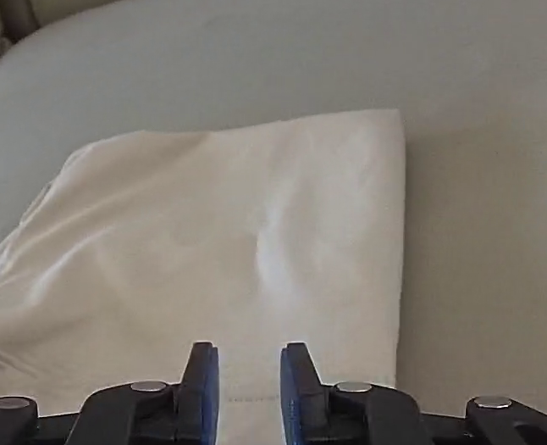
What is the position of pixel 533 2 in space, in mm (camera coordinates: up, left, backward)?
(137, -162, -353)

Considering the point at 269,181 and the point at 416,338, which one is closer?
the point at 416,338

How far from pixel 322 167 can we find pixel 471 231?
0.258 ft

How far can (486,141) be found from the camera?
28.3 centimetres

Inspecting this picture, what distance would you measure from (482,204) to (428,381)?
0.086 metres

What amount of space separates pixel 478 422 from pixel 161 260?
0.679 ft

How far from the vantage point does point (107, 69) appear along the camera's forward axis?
1.622 feet

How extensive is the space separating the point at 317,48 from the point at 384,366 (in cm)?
25.0

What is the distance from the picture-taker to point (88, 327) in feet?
0.780

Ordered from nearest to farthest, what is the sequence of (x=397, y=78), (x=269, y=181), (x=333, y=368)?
(x=333, y=368), (x=269, y=181), (x=397, y=78)

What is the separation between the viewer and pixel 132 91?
447 millimetres

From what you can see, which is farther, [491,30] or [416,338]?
[491,30]

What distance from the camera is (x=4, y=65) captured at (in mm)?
622

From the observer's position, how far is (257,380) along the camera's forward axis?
194 mm

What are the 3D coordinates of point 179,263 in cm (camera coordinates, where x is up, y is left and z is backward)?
(-1.8, 4.0, -27.1)

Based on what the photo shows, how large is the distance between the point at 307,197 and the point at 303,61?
0.146 meters

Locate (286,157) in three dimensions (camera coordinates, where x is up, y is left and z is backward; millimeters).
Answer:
(31, -6, -303)

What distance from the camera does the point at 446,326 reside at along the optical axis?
8.57 inches

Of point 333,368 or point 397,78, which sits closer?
point 333,368

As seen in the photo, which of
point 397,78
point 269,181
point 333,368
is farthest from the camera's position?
point 397,78

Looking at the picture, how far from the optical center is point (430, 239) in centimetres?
25.2

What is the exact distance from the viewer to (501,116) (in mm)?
292

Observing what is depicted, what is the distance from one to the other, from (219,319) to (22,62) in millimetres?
489
